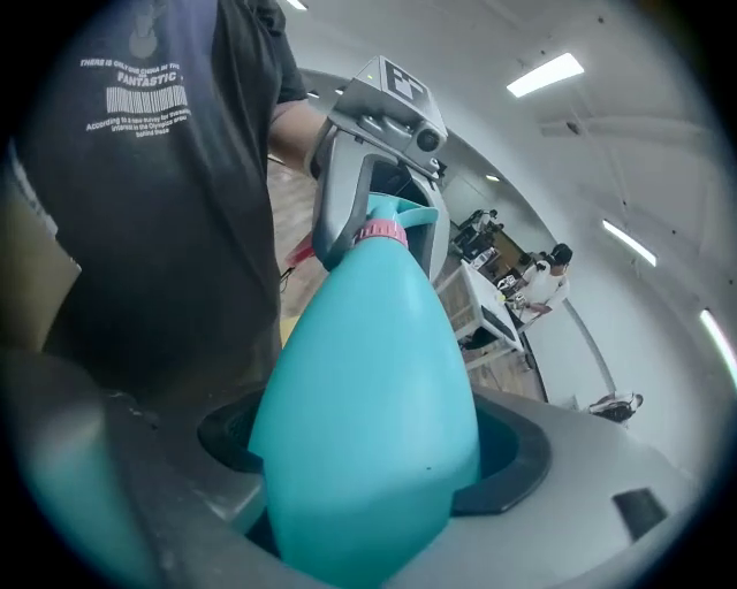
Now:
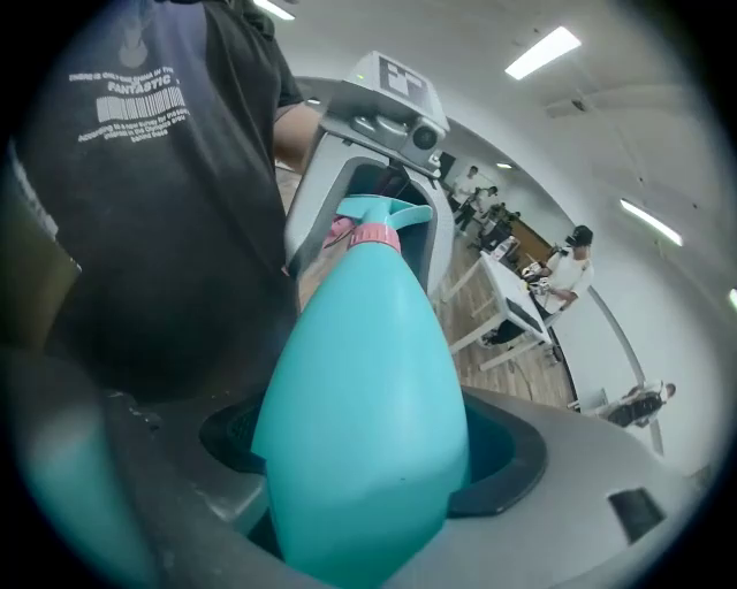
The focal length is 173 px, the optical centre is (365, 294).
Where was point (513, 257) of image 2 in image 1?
[491, 267]
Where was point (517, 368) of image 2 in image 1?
[490, 374]
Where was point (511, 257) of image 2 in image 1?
[490, 267]
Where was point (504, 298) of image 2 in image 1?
[480, 306]
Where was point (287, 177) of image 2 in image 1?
[276, 169]
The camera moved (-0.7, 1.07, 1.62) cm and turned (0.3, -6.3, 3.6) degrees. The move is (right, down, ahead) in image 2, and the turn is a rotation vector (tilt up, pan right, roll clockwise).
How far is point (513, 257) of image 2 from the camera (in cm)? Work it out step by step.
In image 1: (491, 267)
Lens distortion: too large to triangulate
Estimated depth ~ 528.7 cm
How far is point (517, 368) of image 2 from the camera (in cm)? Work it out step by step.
In image 1: (490, 374)
Lens distortion: too large to triangulate
Estimated depth ~ 192.6 cm
